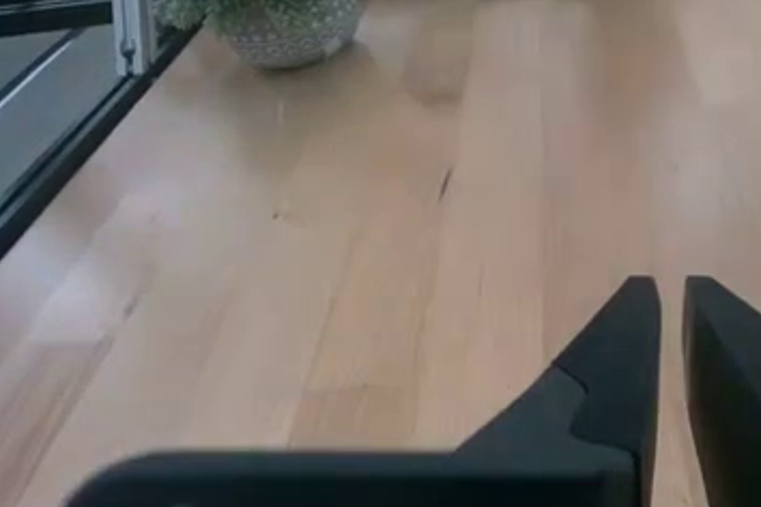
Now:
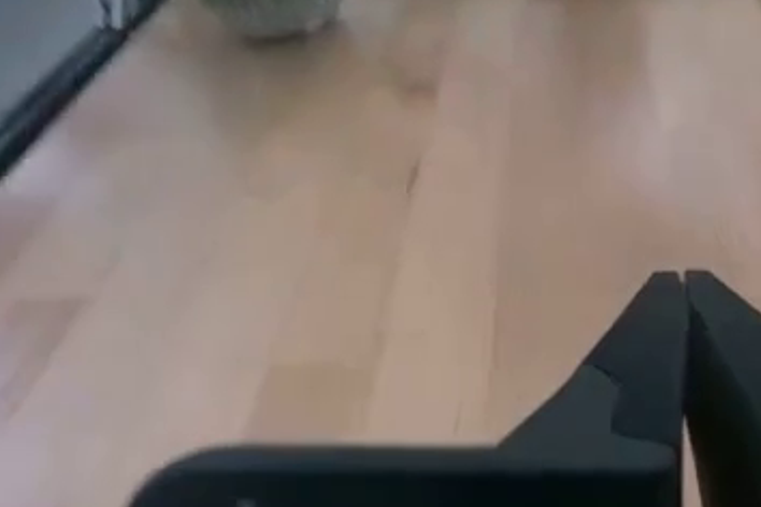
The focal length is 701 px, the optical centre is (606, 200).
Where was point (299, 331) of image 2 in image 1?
[334, 353]
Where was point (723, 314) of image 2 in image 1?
on the gripper
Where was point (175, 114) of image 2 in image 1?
[198, 149]
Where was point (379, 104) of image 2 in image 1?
[404, 117]
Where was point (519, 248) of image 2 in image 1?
[563, 244]
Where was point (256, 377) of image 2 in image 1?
[290, 404]
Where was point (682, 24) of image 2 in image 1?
[712, 7]
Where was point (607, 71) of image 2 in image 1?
[639, 60]
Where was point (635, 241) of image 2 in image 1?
[689, 225]
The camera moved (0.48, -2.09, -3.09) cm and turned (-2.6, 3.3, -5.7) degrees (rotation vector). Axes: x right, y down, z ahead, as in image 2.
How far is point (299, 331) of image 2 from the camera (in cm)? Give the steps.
Match in image 1: (334, 353)
Lens distortion: small
With the camera's turn undone = (334, 353) rotated by (2.6, -3.3, 5.7) degrees = (276, 293)
Parallax in y = 293 − 331 = -38 px
Pixels from centre = 293 − 200 = 93 px
Depth = (focal length × move down − pixels from centre × move ahead) / parallax = (701 × (-2.09) − 93 × (-3.09)) / (-38) = (-1465.09 − (-287.37)) / (-38) = -1177.72 / (-38) = 31.0 cm
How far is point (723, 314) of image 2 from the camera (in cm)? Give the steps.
Match in image 1: it moves with the camera, so can't triangulate
Depth ≈ 8.9 cm
